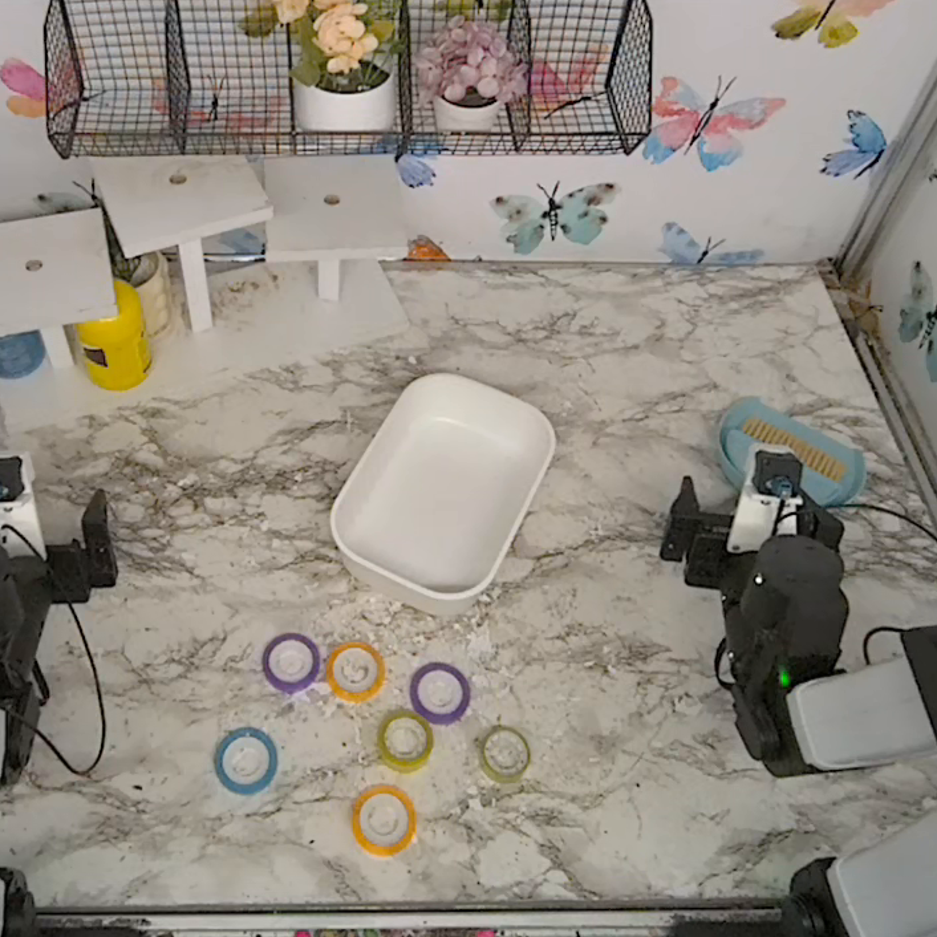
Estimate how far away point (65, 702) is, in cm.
89.9
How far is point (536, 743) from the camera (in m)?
0.87
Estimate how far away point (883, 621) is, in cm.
94.8
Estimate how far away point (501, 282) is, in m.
1.23
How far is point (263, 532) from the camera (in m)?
1.00
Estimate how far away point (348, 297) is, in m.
1.19
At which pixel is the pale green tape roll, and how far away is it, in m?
(504, 750), 0.864 m
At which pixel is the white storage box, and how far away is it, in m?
(441, 498), 1.022 m
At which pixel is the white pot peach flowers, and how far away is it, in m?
(337, 13), 0.820 m
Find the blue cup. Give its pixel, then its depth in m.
(20, 355), 1.077 m
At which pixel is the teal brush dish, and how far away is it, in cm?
(831, 469), 103.9 cm
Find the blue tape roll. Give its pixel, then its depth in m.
(222, 774), 0.850 m
